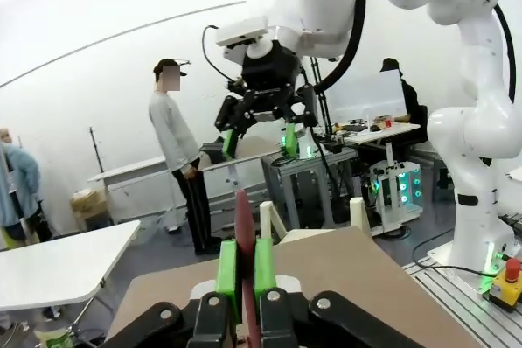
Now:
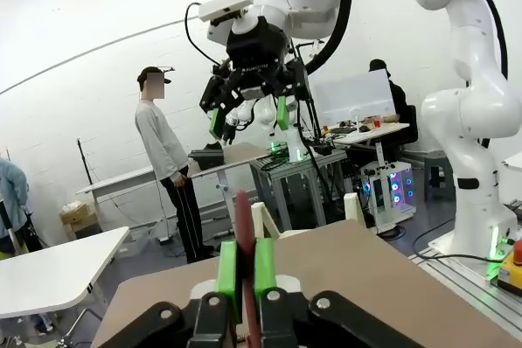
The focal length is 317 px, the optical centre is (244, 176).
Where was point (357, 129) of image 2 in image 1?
[368, 128]
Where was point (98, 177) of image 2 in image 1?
[109, 166]
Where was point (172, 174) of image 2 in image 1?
[183, 166]
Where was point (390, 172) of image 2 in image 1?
[399, 172]
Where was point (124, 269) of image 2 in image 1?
[133, 257]
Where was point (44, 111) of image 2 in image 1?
[57, 99]
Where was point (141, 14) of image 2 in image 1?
[155, 4]
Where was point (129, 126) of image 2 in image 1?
[143, 116]
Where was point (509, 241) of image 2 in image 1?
[504, 257]
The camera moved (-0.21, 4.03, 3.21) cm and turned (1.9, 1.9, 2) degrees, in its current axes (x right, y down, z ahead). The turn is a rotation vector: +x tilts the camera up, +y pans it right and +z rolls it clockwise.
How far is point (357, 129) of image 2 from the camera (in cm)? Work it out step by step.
Same point in image 1: (368, 128)
Lens distortion: too large to triangulate
Depth ≈ 242.8 cm
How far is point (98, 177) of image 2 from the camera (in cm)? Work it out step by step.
Same point in image 1: (109, 166)
Lens distortion: too large to triangulate
Depth ≈ 403.9 cm
